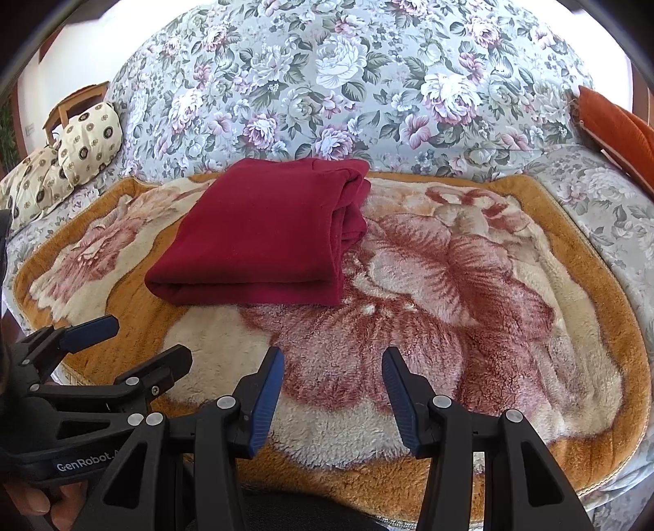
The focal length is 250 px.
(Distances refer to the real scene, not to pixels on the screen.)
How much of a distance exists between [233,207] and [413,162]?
342 millimetres

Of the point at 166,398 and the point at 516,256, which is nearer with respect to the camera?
the point at 166,398

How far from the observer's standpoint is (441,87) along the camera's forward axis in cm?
31.9

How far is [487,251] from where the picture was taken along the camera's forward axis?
217mm

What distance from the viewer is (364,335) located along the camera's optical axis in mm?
170

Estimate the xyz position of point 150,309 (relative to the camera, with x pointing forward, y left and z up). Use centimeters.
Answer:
(19.9, 17.2, -2.0)

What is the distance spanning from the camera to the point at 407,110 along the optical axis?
1.159 ft

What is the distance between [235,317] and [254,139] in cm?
40.8

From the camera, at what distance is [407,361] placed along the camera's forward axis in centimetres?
15.2

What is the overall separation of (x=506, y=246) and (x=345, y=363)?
0.722 ft

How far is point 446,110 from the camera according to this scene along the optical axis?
33.4 cm

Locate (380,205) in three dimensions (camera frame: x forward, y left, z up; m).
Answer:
(0.300, -0.065, 0.104)

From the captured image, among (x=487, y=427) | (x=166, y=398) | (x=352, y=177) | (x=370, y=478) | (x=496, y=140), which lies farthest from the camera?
(x=496, y=140)

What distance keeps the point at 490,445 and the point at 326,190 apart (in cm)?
19.4

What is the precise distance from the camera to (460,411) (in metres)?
0.067

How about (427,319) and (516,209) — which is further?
(516,209)

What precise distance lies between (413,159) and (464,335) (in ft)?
1.177

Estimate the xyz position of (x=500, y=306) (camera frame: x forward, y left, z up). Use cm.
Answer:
(16.9, -13.8, -1.4)

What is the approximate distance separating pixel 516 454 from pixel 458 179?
44.6cm

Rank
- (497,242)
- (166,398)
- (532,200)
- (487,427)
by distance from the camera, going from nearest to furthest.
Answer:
(487,427) < (166,398) < (497,242) < (532,200)

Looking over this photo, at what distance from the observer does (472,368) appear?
14.2 centimetres

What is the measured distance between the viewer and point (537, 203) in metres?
0.265

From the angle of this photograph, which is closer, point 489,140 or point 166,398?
point 166,398
